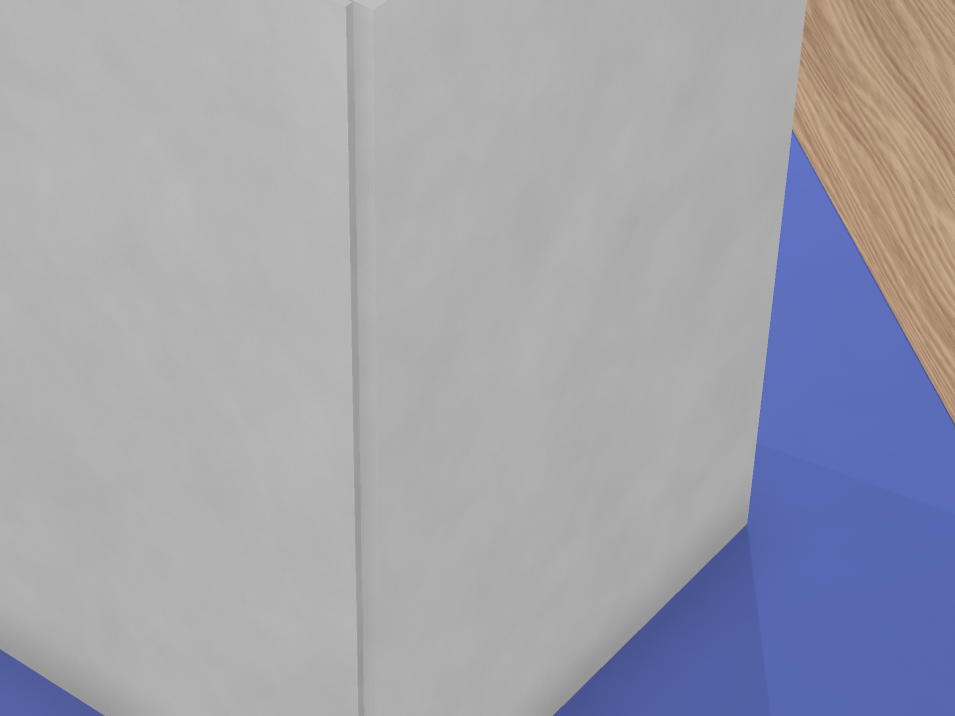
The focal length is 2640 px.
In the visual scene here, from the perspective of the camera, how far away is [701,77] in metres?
1.061

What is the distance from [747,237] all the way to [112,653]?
33.5cm

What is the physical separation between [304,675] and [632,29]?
29.5cm

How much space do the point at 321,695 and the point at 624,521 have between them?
17.9 cm

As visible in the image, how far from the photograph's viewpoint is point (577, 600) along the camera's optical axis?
117.5 centimetres

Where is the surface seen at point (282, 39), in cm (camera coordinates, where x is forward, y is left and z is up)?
(87.9, 6.5, 10.6)

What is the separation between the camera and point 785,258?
1.471 meters

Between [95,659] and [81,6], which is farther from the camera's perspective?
[95,659]

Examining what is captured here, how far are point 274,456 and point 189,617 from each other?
0.429 ft

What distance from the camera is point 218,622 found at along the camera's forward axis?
1.097m

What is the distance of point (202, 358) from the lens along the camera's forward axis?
1.005 m

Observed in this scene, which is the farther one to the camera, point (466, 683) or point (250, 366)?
point (466, 683)

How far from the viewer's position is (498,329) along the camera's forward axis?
100.9 cm

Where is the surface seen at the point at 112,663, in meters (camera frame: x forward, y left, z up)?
(1.172, 0.162, -0.136)

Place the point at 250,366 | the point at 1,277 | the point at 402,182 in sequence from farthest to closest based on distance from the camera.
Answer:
the point at 1,277 > the point at 250,366 > the point at 402,182

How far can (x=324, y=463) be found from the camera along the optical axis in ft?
3.248

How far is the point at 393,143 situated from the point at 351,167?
1.6 cm

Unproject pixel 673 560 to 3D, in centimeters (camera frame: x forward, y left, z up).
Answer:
(124.8, -9.3, -9.6)

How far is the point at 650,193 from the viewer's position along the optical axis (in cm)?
106.6

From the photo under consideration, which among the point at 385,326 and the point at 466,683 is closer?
the point at 385,326

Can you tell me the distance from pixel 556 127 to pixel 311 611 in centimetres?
21.9

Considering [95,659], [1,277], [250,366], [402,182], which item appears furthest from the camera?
[95,659]

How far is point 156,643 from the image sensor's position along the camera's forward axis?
1139 millimetres
